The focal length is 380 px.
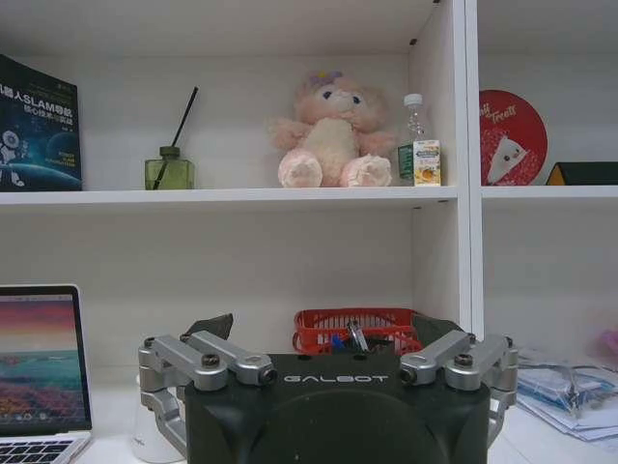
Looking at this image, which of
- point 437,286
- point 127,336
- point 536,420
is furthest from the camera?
point 127,336

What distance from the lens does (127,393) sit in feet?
2.168

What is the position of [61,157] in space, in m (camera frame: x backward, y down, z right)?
(-0.756, -0.158, -0.492)

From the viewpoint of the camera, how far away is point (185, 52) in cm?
79.6

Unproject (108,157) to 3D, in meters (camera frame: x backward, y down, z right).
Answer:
(-0.809, -0.168, -0.424)

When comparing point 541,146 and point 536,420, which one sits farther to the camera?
point 541,146

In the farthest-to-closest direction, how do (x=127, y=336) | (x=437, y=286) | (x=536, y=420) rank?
(x=127, y=336) > (x=437, y=286) > (x=536, y=420)

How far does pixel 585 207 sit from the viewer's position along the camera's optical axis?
0.776m

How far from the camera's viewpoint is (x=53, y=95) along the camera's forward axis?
0.750 meters

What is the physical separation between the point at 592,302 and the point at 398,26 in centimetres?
72.0

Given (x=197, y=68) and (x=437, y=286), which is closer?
(x=437, y=286)

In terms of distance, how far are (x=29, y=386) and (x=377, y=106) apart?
0.734m

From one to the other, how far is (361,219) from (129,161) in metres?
0.516

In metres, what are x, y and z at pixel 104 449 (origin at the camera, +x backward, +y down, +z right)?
(-0.482, 0.275, -0.258)

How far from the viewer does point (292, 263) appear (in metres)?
0.815

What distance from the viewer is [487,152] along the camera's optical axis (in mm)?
750

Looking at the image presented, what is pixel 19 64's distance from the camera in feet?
2.184

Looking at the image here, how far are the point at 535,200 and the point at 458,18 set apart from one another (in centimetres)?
32.3

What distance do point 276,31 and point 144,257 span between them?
53.5cm

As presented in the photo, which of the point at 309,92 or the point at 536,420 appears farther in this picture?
the point at 309,92

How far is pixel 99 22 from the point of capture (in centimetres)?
68.2

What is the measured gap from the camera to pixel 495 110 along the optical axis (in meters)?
0.752

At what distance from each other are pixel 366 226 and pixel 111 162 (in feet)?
1.861
